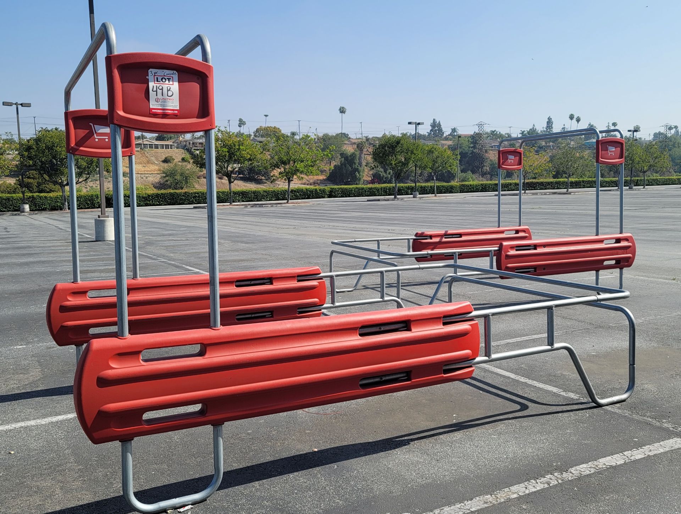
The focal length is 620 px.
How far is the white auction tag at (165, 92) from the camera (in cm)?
339.6
